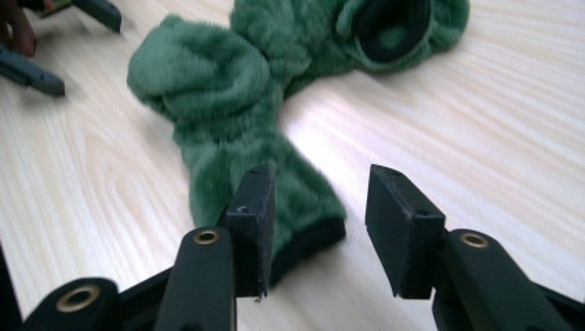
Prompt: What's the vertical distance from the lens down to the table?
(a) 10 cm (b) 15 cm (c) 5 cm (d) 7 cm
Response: (b)

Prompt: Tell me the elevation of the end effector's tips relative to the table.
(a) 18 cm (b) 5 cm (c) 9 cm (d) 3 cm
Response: (b)

